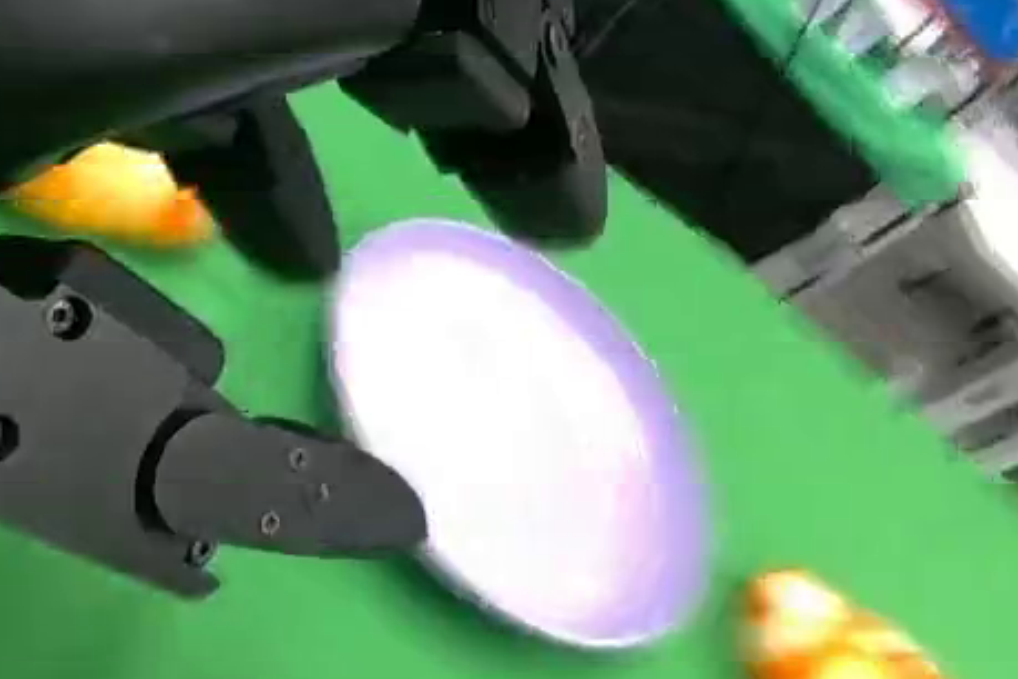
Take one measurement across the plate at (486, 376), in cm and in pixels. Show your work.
Real size ≈ 19.3 cm
Opposite edges: (401, 222), (641, 642)
Size in pixels = √((641 - 401)² + (642 - 222)²) = 484 px
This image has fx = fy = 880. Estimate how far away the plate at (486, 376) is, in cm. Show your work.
Distance from the camera = focal length · real size / size in pixels = 880 · 19.3 / 484 = 35.1 cm
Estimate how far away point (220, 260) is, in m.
0.335
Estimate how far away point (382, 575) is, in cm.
29.8
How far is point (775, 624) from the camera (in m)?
0.381
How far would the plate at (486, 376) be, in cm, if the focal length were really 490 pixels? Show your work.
Distance from the camera = focal length · real size / size in pixels = 490 · 19.3 / 484 = 19.5 cm
